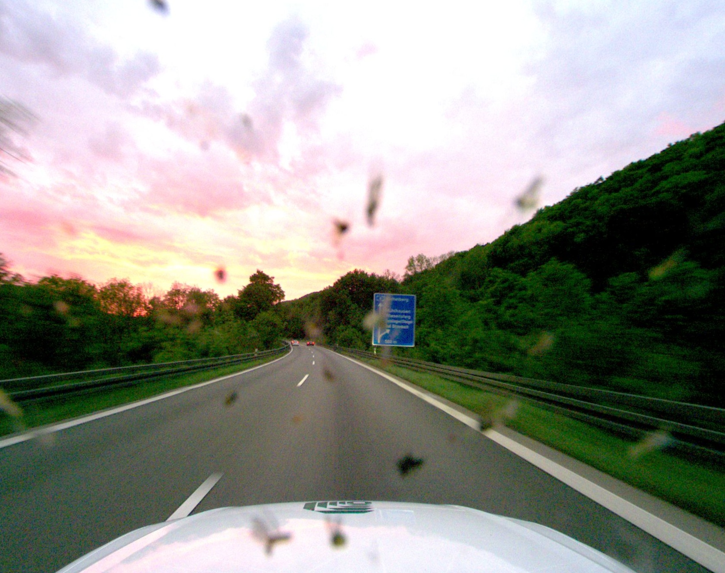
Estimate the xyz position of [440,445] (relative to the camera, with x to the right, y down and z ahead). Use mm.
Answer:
(1173, 2375, 6170)

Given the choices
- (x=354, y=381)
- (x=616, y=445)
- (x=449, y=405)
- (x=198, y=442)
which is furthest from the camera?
(x=354, y=381)

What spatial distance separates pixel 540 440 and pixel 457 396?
15.7ft

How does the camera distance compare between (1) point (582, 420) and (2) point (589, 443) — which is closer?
(2) point (589, 443)

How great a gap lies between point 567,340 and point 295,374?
1274cm

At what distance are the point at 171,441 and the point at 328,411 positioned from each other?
378cm

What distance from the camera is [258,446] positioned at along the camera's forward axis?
237 inches

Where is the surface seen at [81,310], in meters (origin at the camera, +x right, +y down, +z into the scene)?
(-12.84, 1.04, 18.24)

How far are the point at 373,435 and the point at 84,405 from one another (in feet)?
24.9

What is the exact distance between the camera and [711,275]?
10905 mm

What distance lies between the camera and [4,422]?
722 centimetres

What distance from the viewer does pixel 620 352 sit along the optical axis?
15713 mm

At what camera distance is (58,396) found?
28.4ft

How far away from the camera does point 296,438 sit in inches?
261

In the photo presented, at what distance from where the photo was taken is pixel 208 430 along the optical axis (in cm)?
725

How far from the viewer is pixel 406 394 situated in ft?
42.1

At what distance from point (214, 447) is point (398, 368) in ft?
55.1

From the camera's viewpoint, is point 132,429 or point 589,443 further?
point 132,429

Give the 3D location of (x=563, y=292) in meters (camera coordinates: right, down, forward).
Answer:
(16.74, 0.62, 36.58)

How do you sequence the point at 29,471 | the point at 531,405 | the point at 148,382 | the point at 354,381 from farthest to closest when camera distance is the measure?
the point at 354,381
the point at 148,382
the point at 531,405
the point at 29,471

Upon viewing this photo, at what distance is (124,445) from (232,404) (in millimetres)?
4484

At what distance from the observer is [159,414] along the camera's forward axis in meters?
8.84

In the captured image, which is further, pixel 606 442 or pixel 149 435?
pixel 149 435
